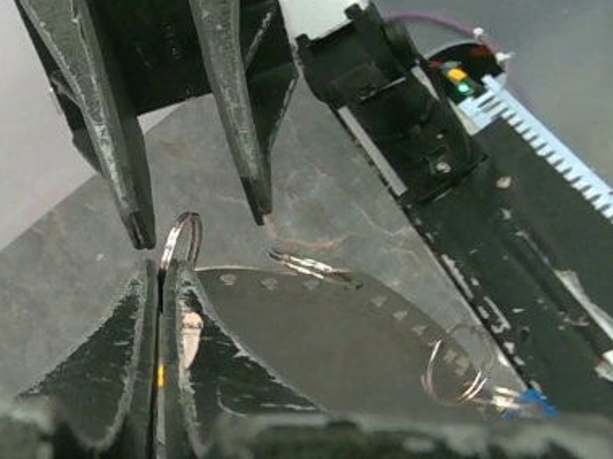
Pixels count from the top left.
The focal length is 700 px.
[INFO] the surface at (407, 160) distance from viewpoint: 65.6 centimetres
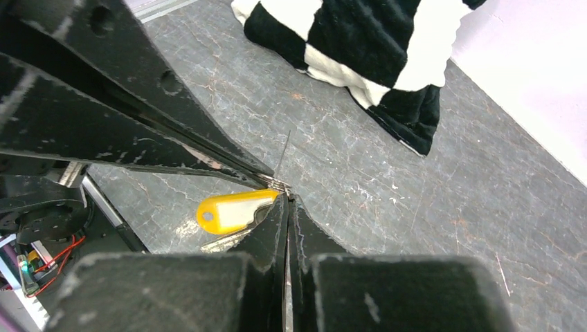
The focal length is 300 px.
[INFO] the surface at (421, 146) distance from viewpoint: 53.5 centimetres
